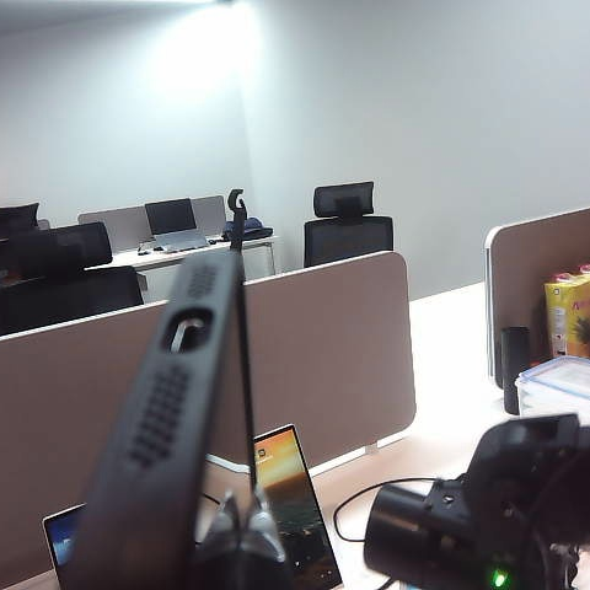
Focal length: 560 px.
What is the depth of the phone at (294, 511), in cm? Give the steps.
True size ≈ 5.5 cm
Opposite edges: (275, 517), (318, 504)
Apparent size = √((318 − 275)² + (517 − 504)²) = 45 px
Depth = focal length × true size ÷ apparent size = 560 × 5.5 ÷ 45 = 68.4 cm
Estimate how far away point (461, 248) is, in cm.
300.8
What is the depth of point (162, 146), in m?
5.010
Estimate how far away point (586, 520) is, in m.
0.301
